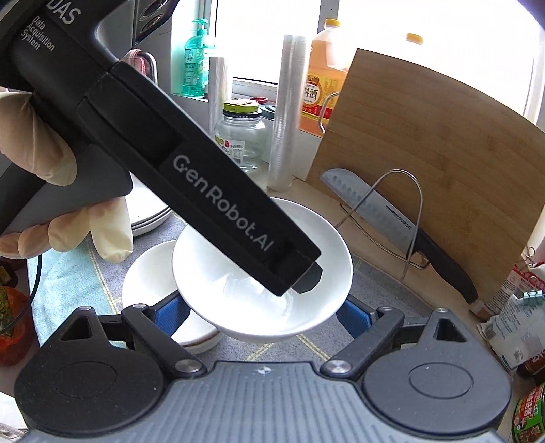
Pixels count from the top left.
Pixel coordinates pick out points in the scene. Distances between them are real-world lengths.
The distance of the spot at pixel (216, 69) from the spot at pixel (308, 139) is about 26.5 centimeters.
Measured from the camera, the farther of the spot at pixel (292, 429) and the spot at pixel (399, 289) is the spot at pixel (399, 289).
Measured from the camera, the spot at pixel (429, 112) is 26.6 centimeters away.
The distance between the lens and the spot at pixel (432, 135) is 27.1 centimeters.
The depth gap between the spot at pixel (308, 139) and the farther spot at pixel (272, 95) is 15.0 centimeters.
The z-distance from the camera to the spot at pixel (216, 69) is 47.6 centimeters.
